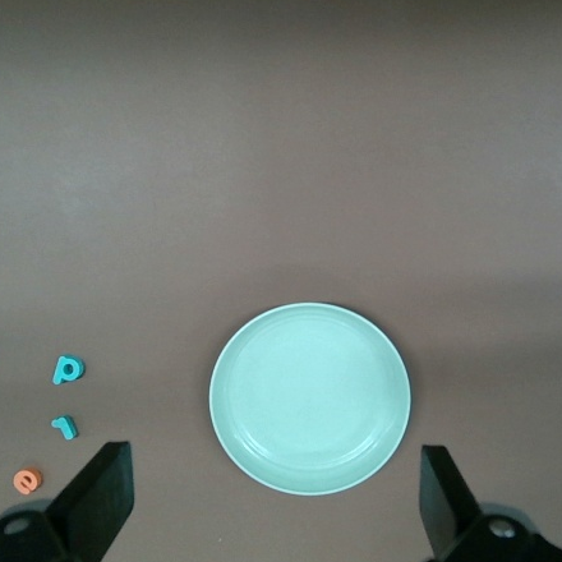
Input: How much more must the gripper move forward for its fingers to be level with the green plate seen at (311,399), in m? Roughly is fine.
Output: About 0.34 meters.
Input: How far apart sideways are the gripper tips and the green plate, and in what direction, in m? Roughly is fine.
Output: It's 0.01 meters right.
